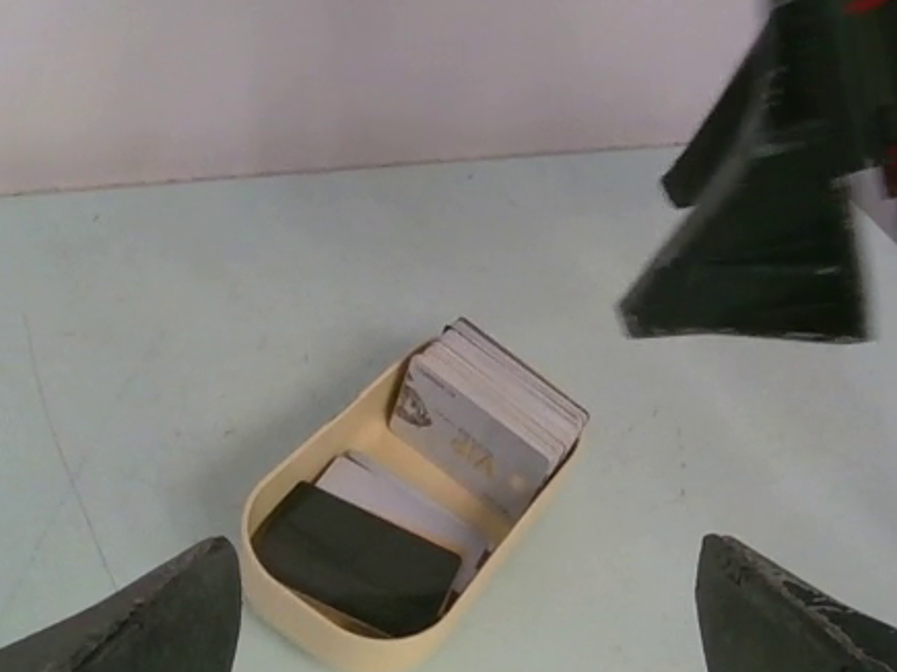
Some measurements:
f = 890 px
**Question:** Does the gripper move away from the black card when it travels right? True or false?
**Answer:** True

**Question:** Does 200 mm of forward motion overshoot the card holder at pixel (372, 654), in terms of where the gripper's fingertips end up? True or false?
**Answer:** True

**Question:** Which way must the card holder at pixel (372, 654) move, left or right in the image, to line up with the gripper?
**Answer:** Right

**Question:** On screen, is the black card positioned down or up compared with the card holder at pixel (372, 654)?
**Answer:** Up

